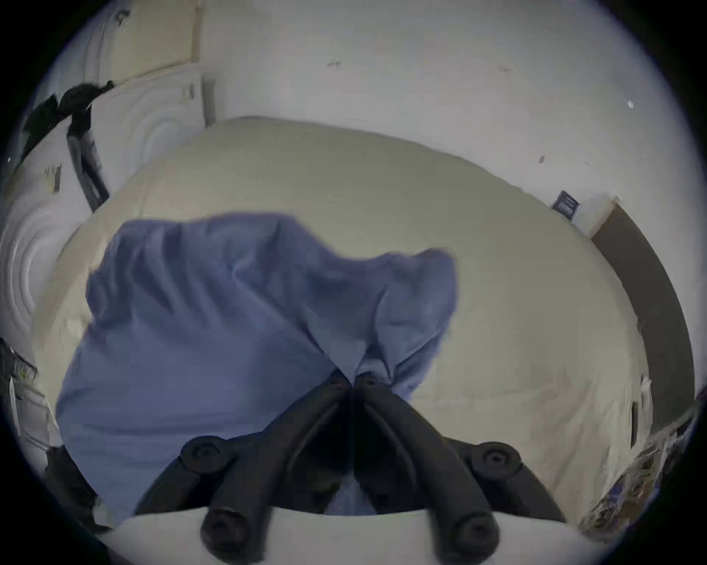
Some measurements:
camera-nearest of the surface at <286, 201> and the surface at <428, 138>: surface at <286, 201>
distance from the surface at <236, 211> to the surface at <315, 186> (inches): 5.6
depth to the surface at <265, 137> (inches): 19.6
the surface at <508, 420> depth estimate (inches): 6.1
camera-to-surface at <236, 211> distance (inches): 10.5
